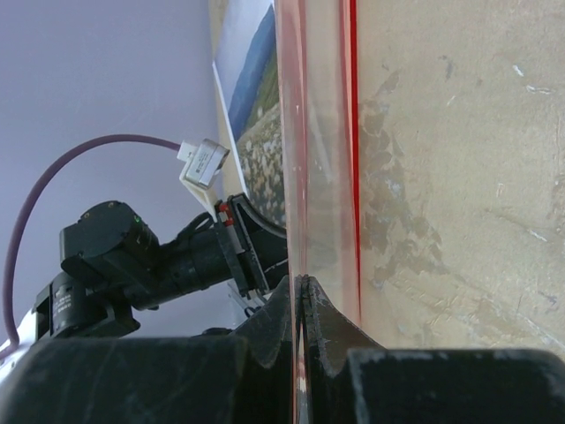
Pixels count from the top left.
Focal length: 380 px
The camera sees the spot at (151, 84) at a depth of 78 centimeters.
The spot at (184, 194) and the spot at (151, 84) are 23 centimeters apart.
Along the camera's viewing axis, the spot at (71, 267) is 33 centimeters out.
Along the camera's viewing axis, the spot at (234, 117) is 70 centimeters out.
Going straight from the spot at (71, 267) to the spot at (204, 185) covers 13 centimeters.
